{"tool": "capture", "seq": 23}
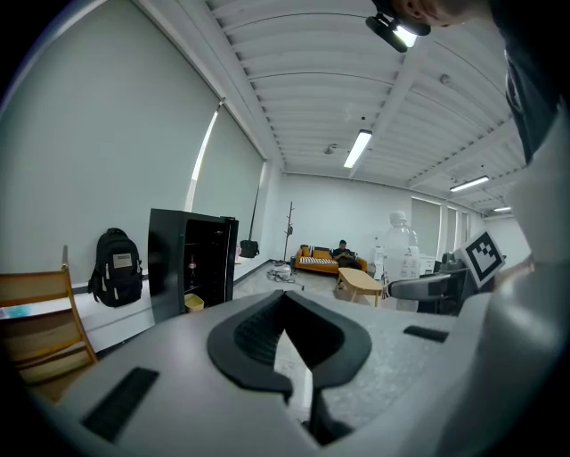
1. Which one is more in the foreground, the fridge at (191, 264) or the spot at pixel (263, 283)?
fridge at (191, 264)
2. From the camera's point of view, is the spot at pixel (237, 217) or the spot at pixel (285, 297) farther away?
spot at pixel (237, 217)
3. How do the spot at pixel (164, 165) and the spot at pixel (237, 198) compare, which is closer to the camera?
spot at pixel (164, 165)
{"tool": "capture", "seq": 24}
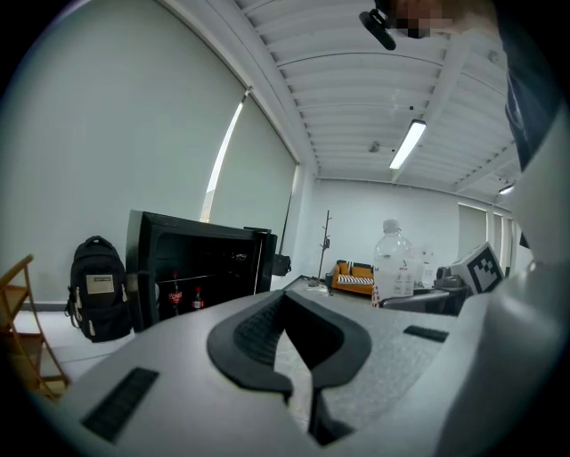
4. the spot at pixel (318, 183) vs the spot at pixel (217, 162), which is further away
spot at pixel (318, 183)
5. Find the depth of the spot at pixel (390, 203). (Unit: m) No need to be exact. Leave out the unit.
2.8
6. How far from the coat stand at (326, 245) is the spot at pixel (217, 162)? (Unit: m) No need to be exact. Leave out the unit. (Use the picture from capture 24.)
2.4
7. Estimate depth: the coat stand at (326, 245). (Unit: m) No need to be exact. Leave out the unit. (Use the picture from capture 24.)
2.7
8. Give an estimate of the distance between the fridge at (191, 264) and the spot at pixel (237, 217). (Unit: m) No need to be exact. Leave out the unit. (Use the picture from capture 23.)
1.6
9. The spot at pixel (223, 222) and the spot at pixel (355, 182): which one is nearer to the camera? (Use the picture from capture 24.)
spot at pixel (223, 222)
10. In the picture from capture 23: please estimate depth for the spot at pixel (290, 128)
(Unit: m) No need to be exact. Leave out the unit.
2.2
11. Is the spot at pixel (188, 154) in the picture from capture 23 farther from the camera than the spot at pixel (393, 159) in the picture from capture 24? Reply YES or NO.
NO
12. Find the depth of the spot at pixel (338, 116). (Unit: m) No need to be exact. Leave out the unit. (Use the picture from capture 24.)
1.6
